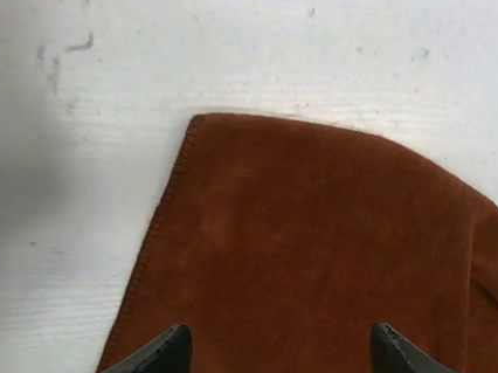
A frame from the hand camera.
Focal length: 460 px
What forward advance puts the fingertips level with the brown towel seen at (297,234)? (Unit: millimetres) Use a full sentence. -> Along the tool axis, the brown towel seen at (297,234) sits beyond the tool tip by 118 mm.
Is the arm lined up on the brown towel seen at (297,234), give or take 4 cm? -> no
